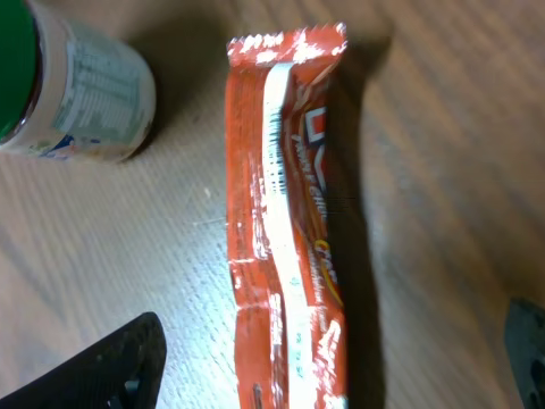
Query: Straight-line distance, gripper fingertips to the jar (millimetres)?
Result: From the fingertips, the distance to the jar comes to 141 millimetres.
